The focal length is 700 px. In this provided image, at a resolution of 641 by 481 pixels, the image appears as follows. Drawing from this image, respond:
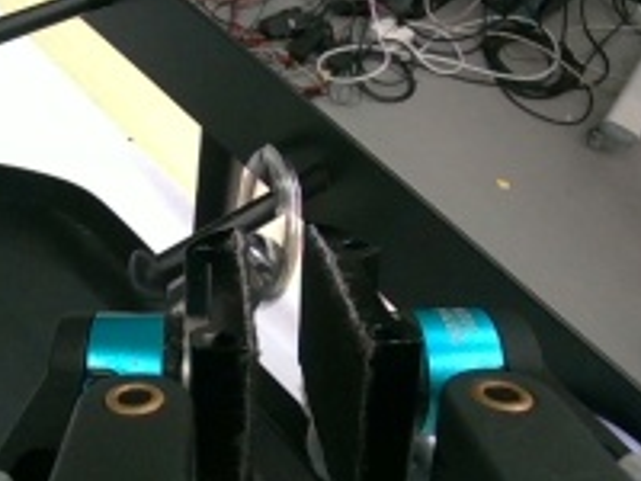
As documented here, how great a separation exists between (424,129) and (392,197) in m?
1.336

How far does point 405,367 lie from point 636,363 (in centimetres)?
126.2

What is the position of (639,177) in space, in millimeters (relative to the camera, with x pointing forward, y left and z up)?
(1483, -610, 120)

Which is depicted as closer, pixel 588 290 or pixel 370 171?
pixel 370 171

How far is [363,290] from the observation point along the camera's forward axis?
0.089 metres

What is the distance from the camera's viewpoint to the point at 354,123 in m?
1.400

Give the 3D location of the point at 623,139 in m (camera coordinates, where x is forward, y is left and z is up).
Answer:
(1.464, -0.572, 0.193)

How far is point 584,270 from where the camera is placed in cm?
132.0

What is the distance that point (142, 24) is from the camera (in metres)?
0.146

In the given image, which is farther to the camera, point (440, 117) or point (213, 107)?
point (440, 117)

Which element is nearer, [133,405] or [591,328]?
[133,405]

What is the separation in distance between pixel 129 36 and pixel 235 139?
35 mm

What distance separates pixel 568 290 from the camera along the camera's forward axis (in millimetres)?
1288

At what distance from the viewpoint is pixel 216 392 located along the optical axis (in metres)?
0.078

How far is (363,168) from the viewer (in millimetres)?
124

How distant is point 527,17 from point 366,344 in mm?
1691

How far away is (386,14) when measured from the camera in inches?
61.59
